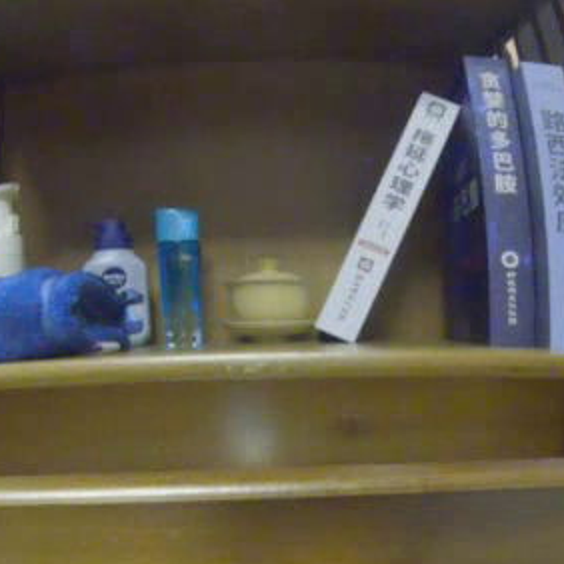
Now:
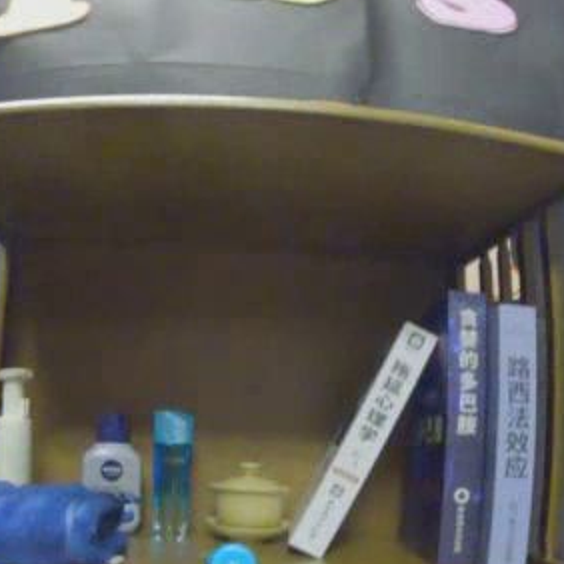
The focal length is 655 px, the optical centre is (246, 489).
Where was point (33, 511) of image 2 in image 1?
[4, 288]
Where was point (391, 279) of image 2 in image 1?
[403, 78]
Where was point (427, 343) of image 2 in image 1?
[448, 111]
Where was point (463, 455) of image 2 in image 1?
[505, 215]
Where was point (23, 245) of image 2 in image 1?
[6, 85]
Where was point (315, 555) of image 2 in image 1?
[347, 338]
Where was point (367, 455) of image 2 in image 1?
[395, 224]
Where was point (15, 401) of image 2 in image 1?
[2, 218]
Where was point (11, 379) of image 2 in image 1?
out of view
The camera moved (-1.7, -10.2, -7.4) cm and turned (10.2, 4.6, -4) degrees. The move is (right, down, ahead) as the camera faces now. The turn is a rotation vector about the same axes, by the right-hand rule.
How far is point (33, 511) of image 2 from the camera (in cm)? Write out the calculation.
Match in image 1: (4, 288)
Lens distortion: too large to triangulate
Depth ≈ 44.7 cm
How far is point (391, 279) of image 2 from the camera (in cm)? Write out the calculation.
Match in image 1: (403, 78)
Lens distortion: too large to triangulate
Depth ≈ 74.1 cm
